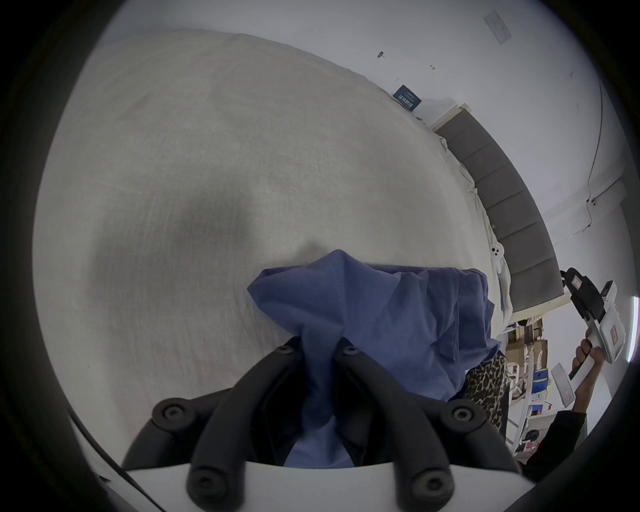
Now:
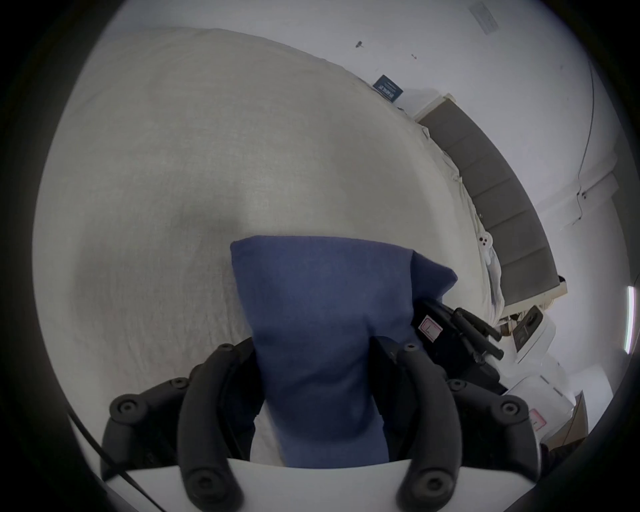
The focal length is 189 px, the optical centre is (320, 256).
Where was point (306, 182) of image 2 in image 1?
[372, 212]
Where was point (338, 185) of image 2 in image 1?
[391, 213]
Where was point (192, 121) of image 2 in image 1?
[275, 148]
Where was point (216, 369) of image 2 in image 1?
on the gripper
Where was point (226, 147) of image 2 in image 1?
[312, 179]
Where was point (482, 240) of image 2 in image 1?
[494, 250]
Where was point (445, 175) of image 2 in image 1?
[463, 188]
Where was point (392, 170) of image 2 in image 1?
[423, 192]
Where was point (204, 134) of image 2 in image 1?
[291, 164]
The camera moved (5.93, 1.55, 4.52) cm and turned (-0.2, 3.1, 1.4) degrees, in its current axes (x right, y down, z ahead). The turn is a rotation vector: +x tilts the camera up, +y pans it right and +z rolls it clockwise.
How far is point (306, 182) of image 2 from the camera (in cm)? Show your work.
Match in image 1: (372, 212)
Lens distortion: small
With the camera's turn undone = (372, 212) rotated by (0.2, -3.1, -1.4) degrees = (360, 211)
Parallax in x = 360 - 306 = 54 px
Pixels from centre = 360 - 320 = 40 px
Depth = (focal length * move right - pixels from centre * move ahead) / parallax = (189 * 5.93 - 40 * 4.52) / 54 = (1120.77 - 180.8) / 54 = 939.97 / 54 = 17.4 cm
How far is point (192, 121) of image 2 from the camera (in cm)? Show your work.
Match in image 1: (275, 148)
Lens distortion: too large to triangulate
Depth ≈ 11.4 cm
